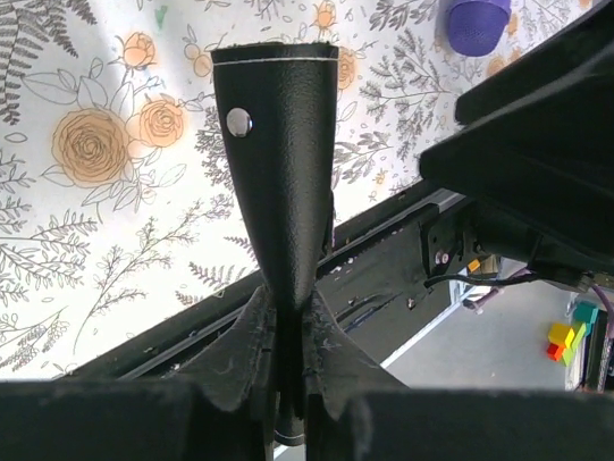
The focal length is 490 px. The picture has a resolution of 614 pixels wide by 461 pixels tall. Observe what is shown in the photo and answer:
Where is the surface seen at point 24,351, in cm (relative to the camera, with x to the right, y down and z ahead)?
(-14.8, 6.3, 25.0)

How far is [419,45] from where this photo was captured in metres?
0.410

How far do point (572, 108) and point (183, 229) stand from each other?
21.8 centimetres

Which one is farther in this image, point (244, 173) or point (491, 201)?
point (491, 201)

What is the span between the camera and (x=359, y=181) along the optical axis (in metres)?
0.394

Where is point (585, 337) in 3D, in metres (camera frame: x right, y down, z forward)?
(0.484, 0.187, 0.853)

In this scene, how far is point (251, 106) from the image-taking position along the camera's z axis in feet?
0.353

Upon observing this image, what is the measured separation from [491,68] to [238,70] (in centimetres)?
45.2

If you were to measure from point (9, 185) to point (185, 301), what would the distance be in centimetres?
12.3

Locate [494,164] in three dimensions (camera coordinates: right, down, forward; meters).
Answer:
(0.069, -0.024, 0.181)

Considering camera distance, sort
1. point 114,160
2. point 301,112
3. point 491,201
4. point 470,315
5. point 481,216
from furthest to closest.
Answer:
point 470,315 > point 481,216 > point 114,160 > point 491,201 > point 301,112

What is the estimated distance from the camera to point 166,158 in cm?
28.2

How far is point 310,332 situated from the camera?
10.4 cm

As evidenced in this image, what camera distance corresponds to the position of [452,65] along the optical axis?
1.463ft

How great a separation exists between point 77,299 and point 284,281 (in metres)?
0.190

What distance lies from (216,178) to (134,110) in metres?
0.066

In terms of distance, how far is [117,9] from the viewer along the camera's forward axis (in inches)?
9.76

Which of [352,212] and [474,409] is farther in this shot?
[352,212]

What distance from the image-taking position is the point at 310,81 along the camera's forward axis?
0.357 feet

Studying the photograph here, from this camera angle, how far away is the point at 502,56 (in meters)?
0.499

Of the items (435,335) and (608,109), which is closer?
(608,109)

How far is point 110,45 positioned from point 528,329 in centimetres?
64.0

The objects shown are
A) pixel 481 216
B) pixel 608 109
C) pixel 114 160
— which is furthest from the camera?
pixel 481 216
